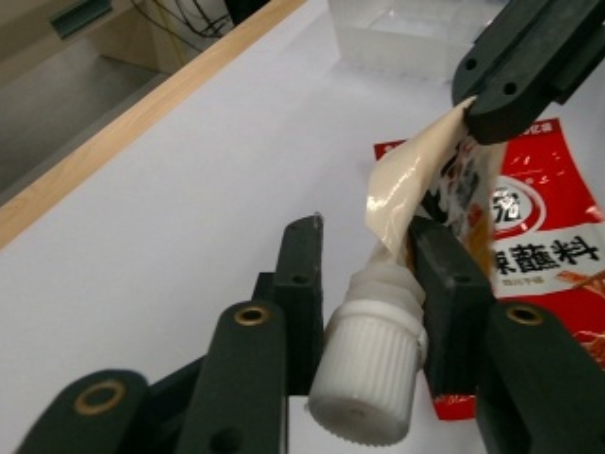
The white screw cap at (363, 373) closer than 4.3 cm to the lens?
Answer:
no
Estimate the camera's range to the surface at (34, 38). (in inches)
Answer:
48.9 in
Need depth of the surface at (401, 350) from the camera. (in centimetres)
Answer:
7.5 cm
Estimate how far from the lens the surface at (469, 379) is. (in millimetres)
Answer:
76 mm
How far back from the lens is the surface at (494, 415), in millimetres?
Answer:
64 mm
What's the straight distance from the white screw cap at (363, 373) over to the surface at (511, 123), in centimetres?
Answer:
7.9 cm
